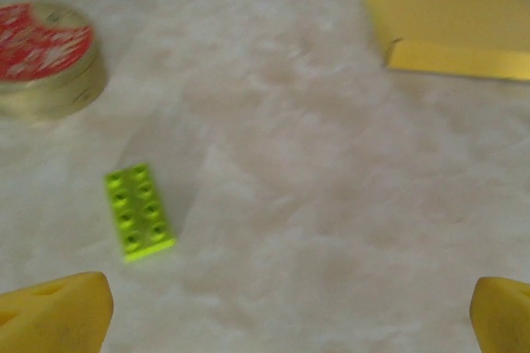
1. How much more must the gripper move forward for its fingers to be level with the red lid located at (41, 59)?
It's 195 mm.
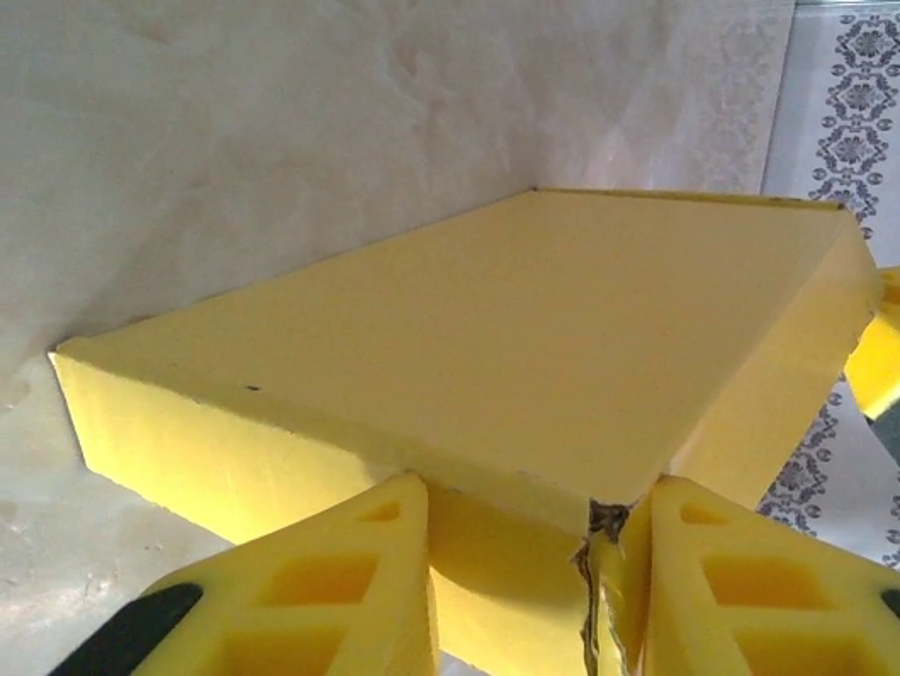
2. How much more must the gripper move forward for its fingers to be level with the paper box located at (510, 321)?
It's 55 mm.
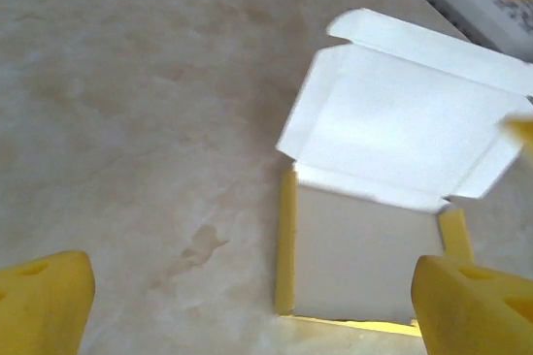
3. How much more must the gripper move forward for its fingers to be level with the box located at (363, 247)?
It's 233 mm.
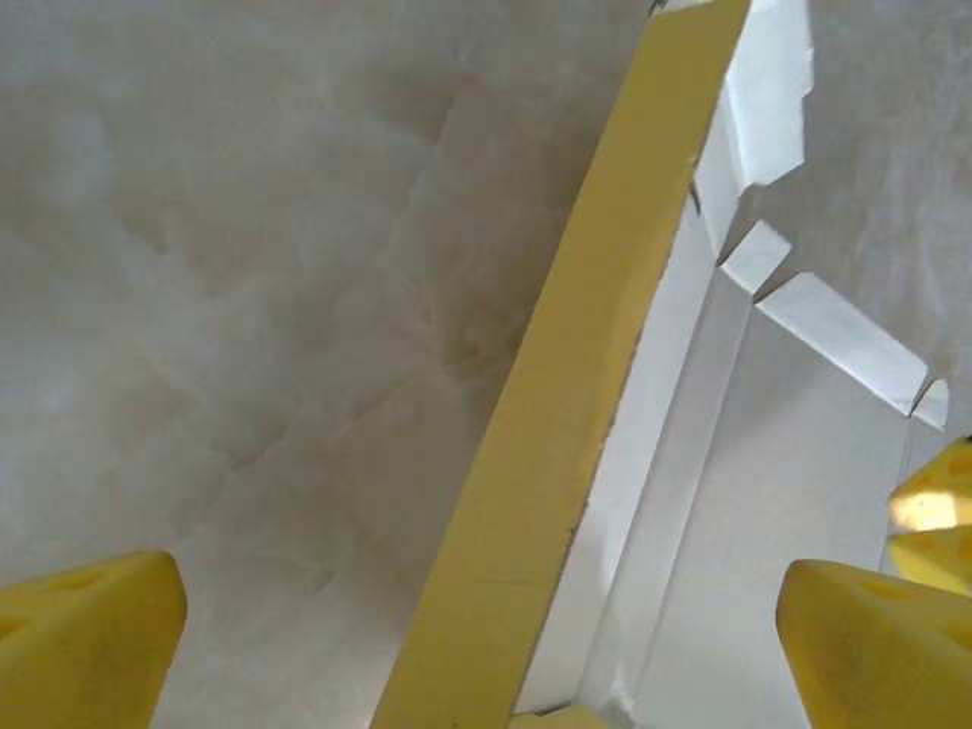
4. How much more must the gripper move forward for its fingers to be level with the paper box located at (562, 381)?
It's 46 mm.
